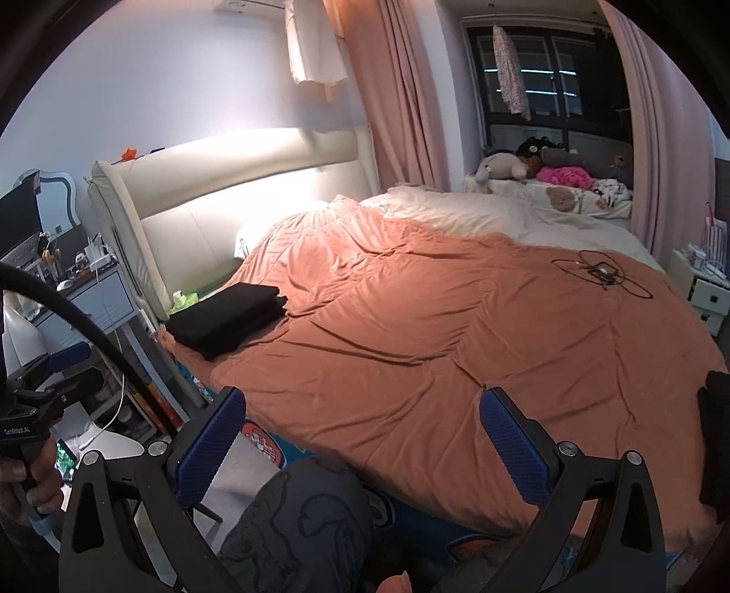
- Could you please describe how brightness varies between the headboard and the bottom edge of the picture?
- The headboard is brightly lit, while the bottom edge of the picture is much darker.
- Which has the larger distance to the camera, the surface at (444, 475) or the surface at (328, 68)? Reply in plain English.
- Probably the surface at (328, 68).
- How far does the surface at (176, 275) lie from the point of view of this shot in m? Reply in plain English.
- Depth: 0.897 m.
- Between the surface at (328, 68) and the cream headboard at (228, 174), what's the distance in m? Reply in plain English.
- That's roughly 0.794 m.
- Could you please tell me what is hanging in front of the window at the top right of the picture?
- It is a light-coloured, patterned piece of fabric or clothing.
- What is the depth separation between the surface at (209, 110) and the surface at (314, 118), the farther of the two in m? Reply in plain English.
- Something like 0.419 m.
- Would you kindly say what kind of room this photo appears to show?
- It appears to show a bedroom.
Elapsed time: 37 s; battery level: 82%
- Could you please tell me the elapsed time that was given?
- 37 seconds
